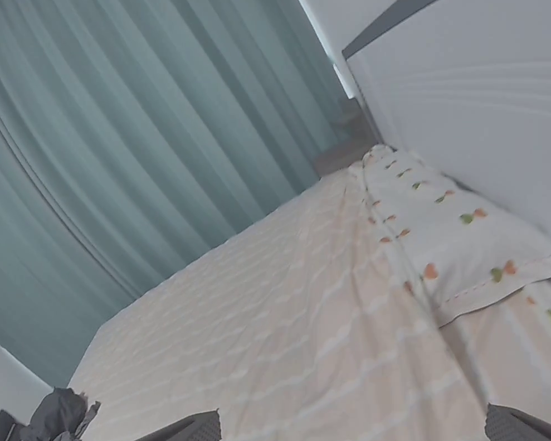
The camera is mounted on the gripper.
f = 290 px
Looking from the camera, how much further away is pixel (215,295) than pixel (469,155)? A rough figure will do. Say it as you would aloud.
Four hundred eighty-nine millimetres
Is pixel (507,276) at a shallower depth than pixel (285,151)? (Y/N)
Y
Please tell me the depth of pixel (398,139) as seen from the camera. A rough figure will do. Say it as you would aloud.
Nine hundred seventy-five millimetres
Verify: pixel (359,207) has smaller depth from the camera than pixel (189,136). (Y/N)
Y
